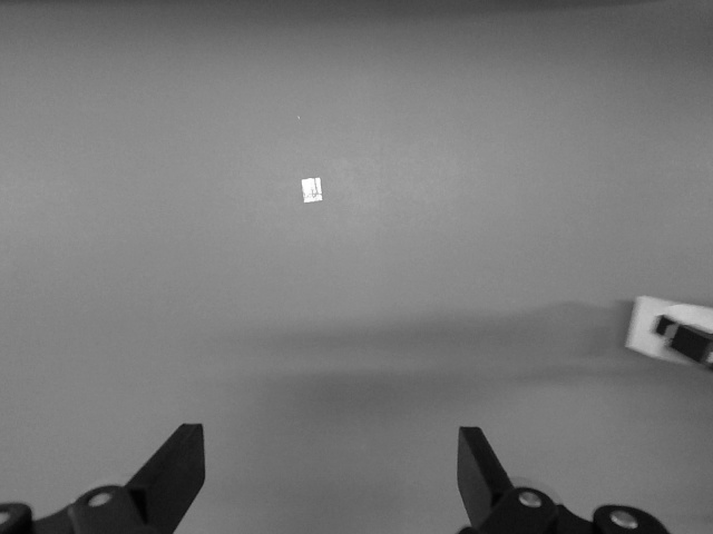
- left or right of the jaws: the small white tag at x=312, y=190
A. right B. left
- B
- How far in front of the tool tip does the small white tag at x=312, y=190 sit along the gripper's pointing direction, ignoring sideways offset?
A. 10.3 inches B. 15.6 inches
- B
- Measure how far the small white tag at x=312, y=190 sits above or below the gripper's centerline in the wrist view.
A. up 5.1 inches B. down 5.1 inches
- A
